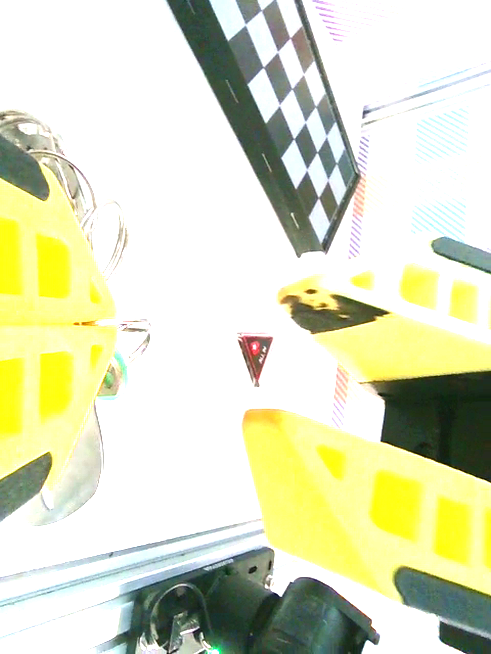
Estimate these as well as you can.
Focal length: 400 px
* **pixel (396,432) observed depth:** 5.6 inches
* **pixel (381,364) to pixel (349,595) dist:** 25.8 inches
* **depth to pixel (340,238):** 25.4 inches
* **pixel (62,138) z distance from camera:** 11.0 inches
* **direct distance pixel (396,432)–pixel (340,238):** 21.3 inches
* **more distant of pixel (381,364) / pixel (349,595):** Pixel (349,595)
